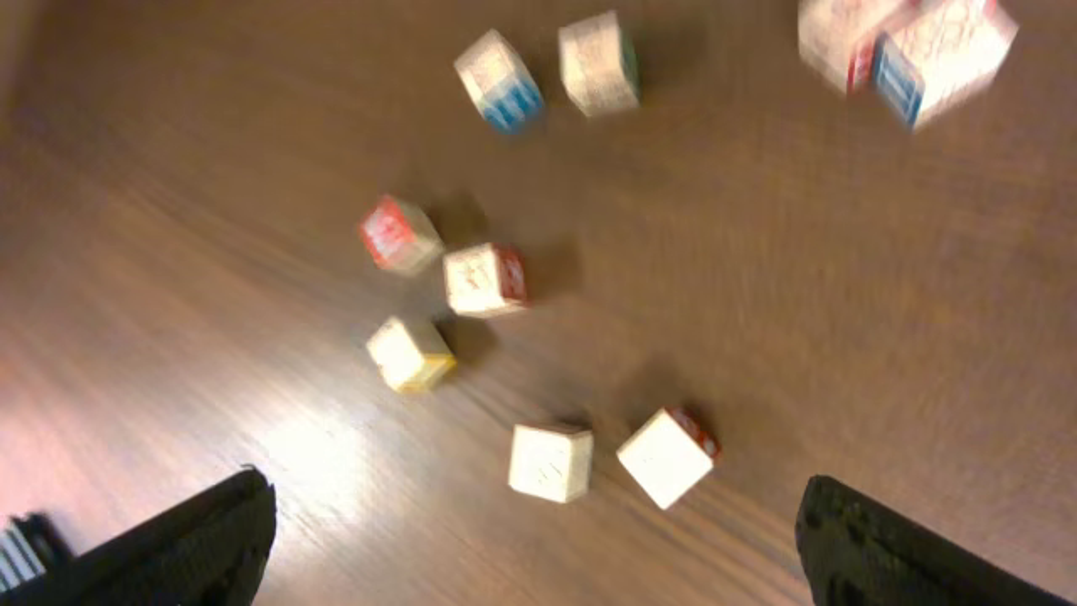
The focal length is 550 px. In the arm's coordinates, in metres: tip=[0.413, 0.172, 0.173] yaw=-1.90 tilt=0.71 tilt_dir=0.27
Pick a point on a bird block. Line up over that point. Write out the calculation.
Bird block: pixel (670, 453)
Going straight down, the gripper lands at: (696, 429)
Error right in the picture: about -0.009 m
Error up in the picture: about -0.010 m
Picture right, in the arm's axes = (cos(yaw), sin(yaw)) = (cos(-1.90), sin(-1.90)) = (-0.323, -0.946)
Picture up, in the arm's axes = (-sin(yaw), cos(yaw)) = (0.946, -0.323)
Move = error right * picture right + error up * picture up = -0.009 * (-0.323, -0.946) + (-0.010) * (0.946, -0.323) = (-0.007, 0.012) m
New position = tip + move = (0.413, 0.172) + (-0.007, 0.012) = (0.406, 0.184) m
Distance to move = sqrt((-0.007)^2 + 0.012^2) = 0.014 m
Lined up before the move (within 0.02 m)? 0.014 < 0.02, so yes
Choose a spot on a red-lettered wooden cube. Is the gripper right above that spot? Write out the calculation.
Red-lettered wooden cube: pixel (397, 233)
Going straight down, the gripper lands at: (696, 429)
Error right in the picture: about -0.161 m
Error up in the picture: about 0.104 m
Picture right, in the arm's axes = (cos(yaw), sin(yaw)) = (cos(-1.90), sin(-1.90)) = (-0.323, -0.946)
Picture up, in the arm's axes = (-sin(yaw), cos(yaw)) = (0.946, -0.323)
Move = error right * picture right + error up * picture up = -0.161 * (-0.323, -0.946) + 0.104 * (0.946, -0.323) = (0.150, 0.119) m
New position = tip + move = (0.413, 0.172) + (0.150, 0.119) = (0.563, 0.291) m
Distance to move = sqrt(0.150^2 + 0.119^2) = 0.191 m
Lined up (within 0.02 m)? 0.191 >= 0.02, so no
